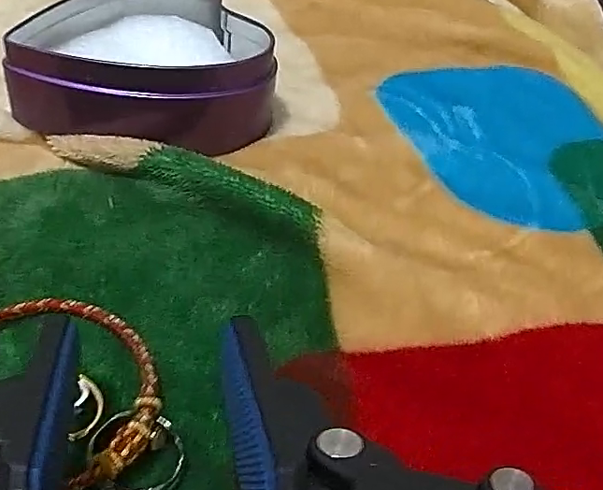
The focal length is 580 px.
| range to the point at (x=67, y=304) (cm) | 14.4 |
| the point at (x=13, y=407) depth value (cm) | 8.0 |
| the point at (x=110, y=166) z-depth (cm) | 18.1 |
| nearer item, the point at (x=464, y=414) vs the point at (x=151, y=186) | point at (x=464, y=414) |
